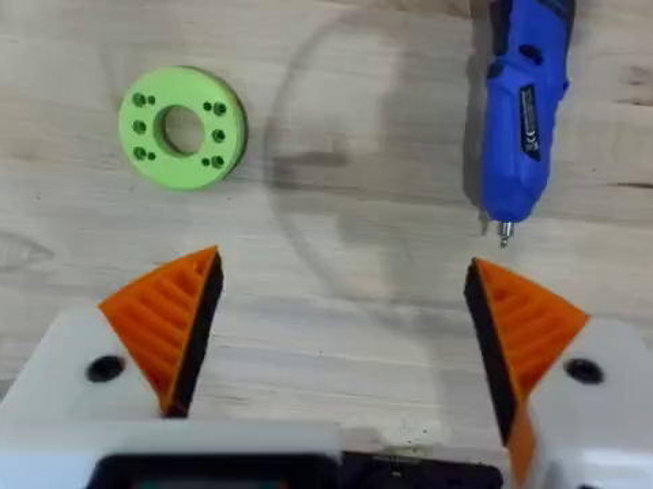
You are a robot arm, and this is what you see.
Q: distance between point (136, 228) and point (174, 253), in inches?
1.4 inches

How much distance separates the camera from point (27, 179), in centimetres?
39.6 centimetres

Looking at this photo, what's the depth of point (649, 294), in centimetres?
41.0 centimetres

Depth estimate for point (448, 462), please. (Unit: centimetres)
46.8 centimetres

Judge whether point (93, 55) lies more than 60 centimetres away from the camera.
nope

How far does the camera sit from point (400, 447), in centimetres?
46.7 centimetres

